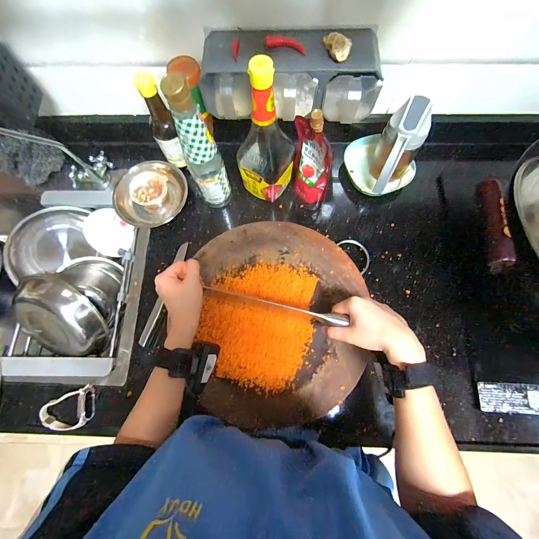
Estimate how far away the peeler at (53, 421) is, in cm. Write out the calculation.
Endpoints: (39, 421), (95, 398)
True size: about 10.1 cm
Size in pixels = sqrt((95 - 39)^2 + (421 - 398)^2) = 61 px
Focal length: about 280 px
Distance = focal length * true size / size in pixels = 280 * 10.1 / 61 = 46.4 cm
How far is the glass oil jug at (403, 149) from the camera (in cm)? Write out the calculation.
Endpoints: (430, 99), (372, 191)
True size: about 19.8 cm
Size in pixels = sqrt((430 - 372)^2 + (191 - 99)^2) = 109 px
Distance = focal length * true size / size in pixels = 280 * 19.8 / 109 = 50.9 cm
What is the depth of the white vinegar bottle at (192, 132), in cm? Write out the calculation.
Endpoints: (166, 73), (223, 206)
True size: about 23.8 cm
Size in pixels = sqrt((223 - 166)^2 + (206 - 73)^2) = 145 px
Distance = focal length * true size / size in pixels = 280 * 23.8 / 145 = 46.0 cm
